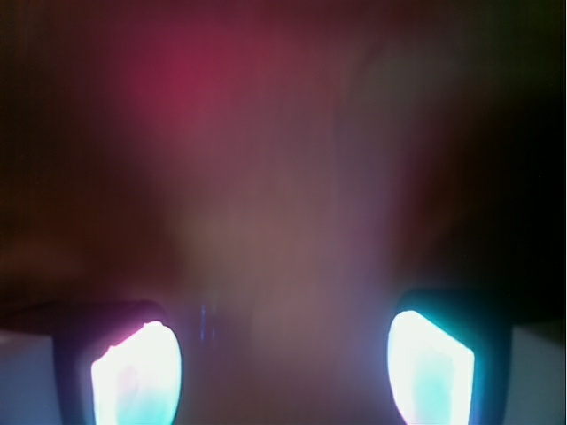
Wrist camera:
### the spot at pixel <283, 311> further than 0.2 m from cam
no

